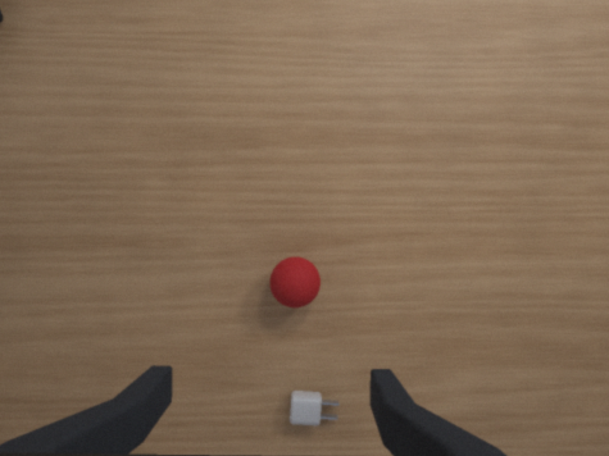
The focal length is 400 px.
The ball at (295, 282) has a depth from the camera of 32 cm.
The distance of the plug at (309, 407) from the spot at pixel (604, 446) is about 28 cm.
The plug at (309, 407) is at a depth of 34 cm.
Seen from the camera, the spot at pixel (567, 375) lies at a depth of 36 cm.
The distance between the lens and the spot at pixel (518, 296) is 36 cm.
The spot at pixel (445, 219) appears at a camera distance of 36 cm.
